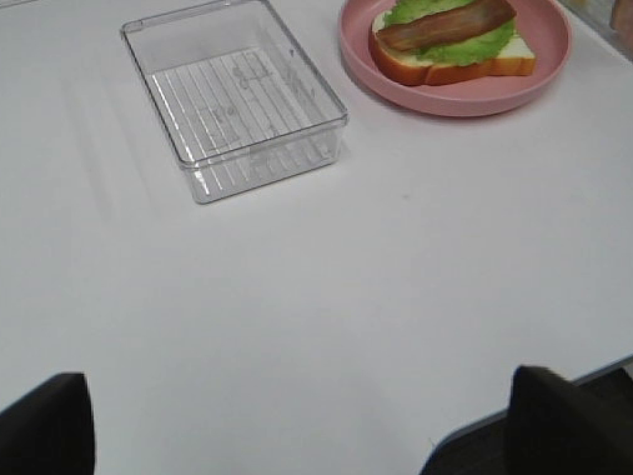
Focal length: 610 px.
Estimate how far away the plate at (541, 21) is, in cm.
53.2
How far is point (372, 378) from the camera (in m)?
0.385
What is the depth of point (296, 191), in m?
0.483
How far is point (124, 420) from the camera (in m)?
0.370
